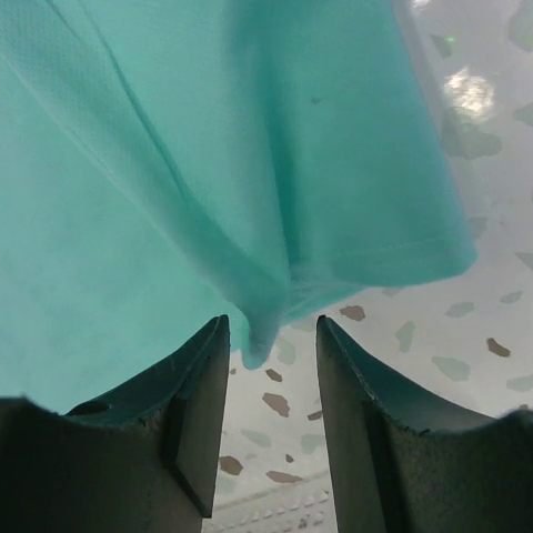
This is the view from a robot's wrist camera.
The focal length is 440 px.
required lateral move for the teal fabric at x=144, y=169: Left.
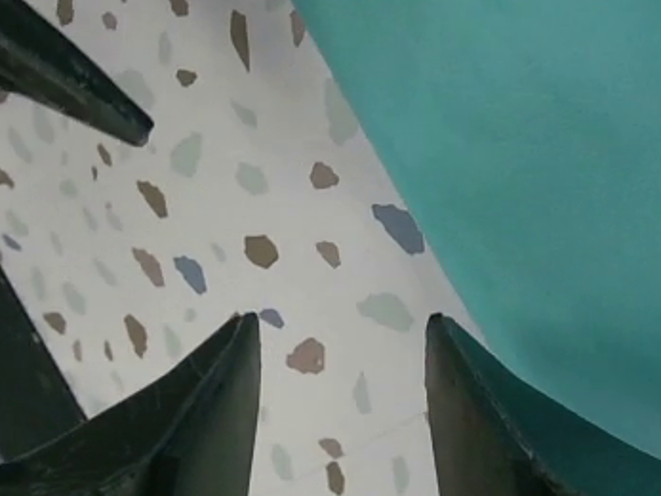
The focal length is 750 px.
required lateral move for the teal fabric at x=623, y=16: Right.
